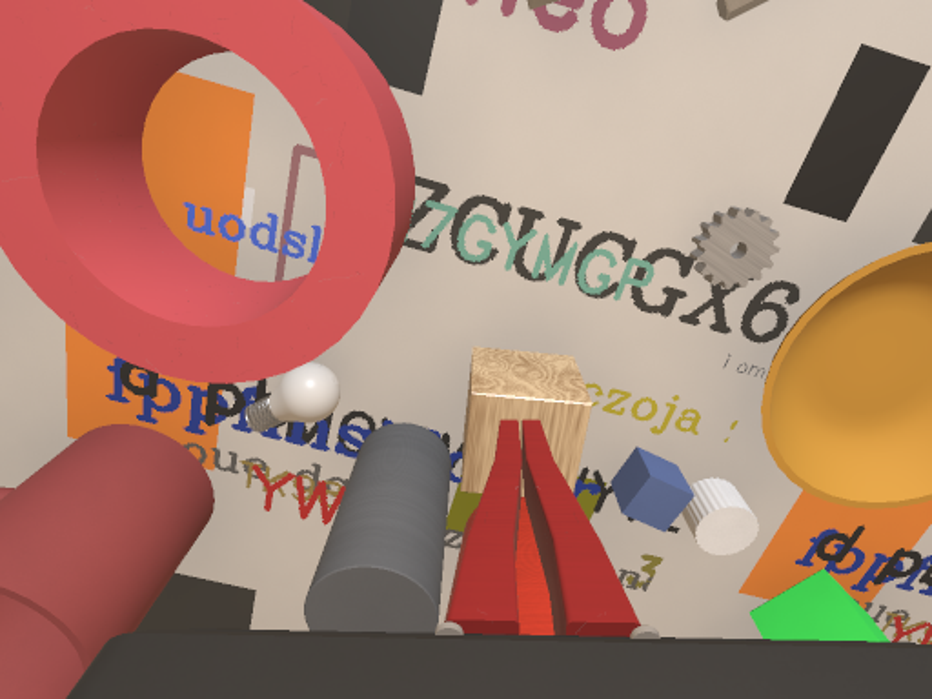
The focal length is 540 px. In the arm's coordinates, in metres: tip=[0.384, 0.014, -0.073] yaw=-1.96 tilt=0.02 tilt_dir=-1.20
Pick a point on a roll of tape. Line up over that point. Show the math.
Roll of tape: at (111, 217)
Spot straight below the gripper: (518, 430)
Offset right in the picture ≈ -0.128 m
Offset up in the picture ≈ 0.069 m
Picture right, in the arm's axes = (cos(yaw), sin(yaw)) = (cos(-1.96), sin(-1.96)) = (-0.379, -0.925)
Picture up, in the arm's axes = (-sin(yaw), cos(yaw)) = (0.925, -0.379)
Move = offset right * picture right + offset up * picture up = -0.128 * (-0.379, -0.925) + 0.069 * (0.925, -0.379) = (0.112, 0.092) m
Target = tip + move = (0.384, 0.014) + (0.112, 0.092) = (0.496, 0.106) m
Distance to move = sqrt(0.112^2 + 0.092^2) = 0.145 m
Lined up to begin with (within 0.02 m)? 0.145 >= 0.02, so no
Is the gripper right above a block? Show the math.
Block: at (650, 490)
Spot straight below the gripper: (518, 430)
Offset right in the picture ≈ 0.054 m
Offset up in the picture ≈ -0.039 m
Picture right, in the arm's axes = (cos(yaw), sin(yaw)) = (cos(-1.96), sin(-1.96)) = (-0.379, -0.925)
Picture up, in the arm's axes = (-sin(yaw), cos(yaw)) = (0.925, -0.379)
Move = offset right * picture right + offset up * picture up = 0.054 * (-0.379, -0.925) + (-0.039) * (0.925, -0.379) = (-0.057, -0.035) m
Target = tip + move = (0.384, 0.014) + (-0.057, -0.035) = (0.327, -0.021) m
Distance to move = sqrt((-0.057)^2 + (-0.035)^2) = 0.067 m
Lined up (within 0.02 m)? 0.067 >= 0.02, so no
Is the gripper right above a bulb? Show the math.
Bulb: at (297, 399)
Spot straight below the gripper: (518, 430)
Offset right in the picture ≈ -0.078 m
Offset up in the picture ≈ 0.003 m
Picture right, in the arm's axes = (cos(yaw), sin(yaw)) = (cos(-1.96), sin(-1.96)) = (-0.379, -0.925)
Picture up, in the arm's axes = (-sin(yaw), cos(yaw)) = (0.925, -0.379)
Move = offset right * picture right + offset up * picture up = -0.078 * (-0.379, -0.925) + 0.003 * (0.925, -0.379) = (0.032, 0.071) m
Target = tip + move = (0.384, 0.014) + (0.032, 0.071) = (0.416, 0.085) m
Distance to move = sqrt(0.032^2 + 0.071^2) = 0.078 m
Lined up (within 0.02 m)? 0.078 >= 0.02, so no
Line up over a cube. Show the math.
Cube: at (519, 399)
Spot straight below the gripper: (518, 430)
Offset right in the picture ≈ 0.000 m
Offset up in the picture ≈ 0.012 m
Picture right, in the arm's axes = (cos(yaw), sin(yaw)) = (cos(-1.96), sin(-1.96)) = (-0.379, -0.925)
Picture up, in the arm's axes = (-sin(yaw), cos(yaw)) = (0.925, -0.379)
Move = offset right * picture right + offset up * picture up = 0.000 * (-0.379, -0.925) + 0.012 * (0.925, -0.379) = (0.011, -0.005) m
Target = tip + move = (0.384, 0.014) + (0.011, -0.005) = (0.395, 0.009) m
Distance to move = sqrt(0.011^2 + (-0.005)^2) = 0.012 m
Lined up to begin with (within 0.02 m)? 0.012 < 0.02, so yes
